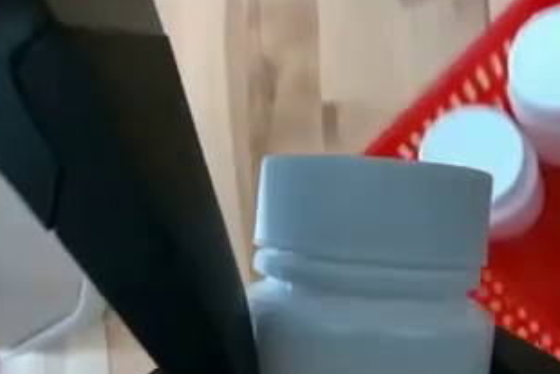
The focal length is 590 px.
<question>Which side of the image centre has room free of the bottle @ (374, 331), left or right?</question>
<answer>left</answer>
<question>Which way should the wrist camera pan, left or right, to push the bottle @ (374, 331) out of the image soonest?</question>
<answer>left</answer>
